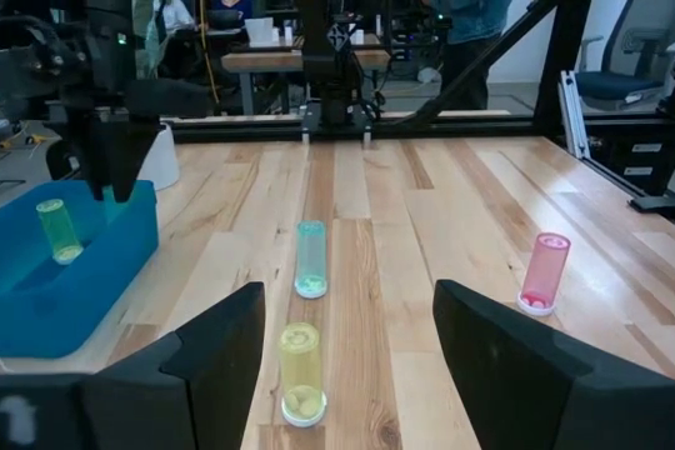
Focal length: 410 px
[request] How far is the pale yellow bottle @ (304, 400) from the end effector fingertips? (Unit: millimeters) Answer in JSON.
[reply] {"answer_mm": 152}
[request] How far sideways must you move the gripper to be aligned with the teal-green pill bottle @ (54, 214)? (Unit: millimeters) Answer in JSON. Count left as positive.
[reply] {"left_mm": 257}
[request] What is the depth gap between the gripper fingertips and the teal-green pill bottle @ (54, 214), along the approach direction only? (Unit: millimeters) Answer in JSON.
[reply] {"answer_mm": 261}
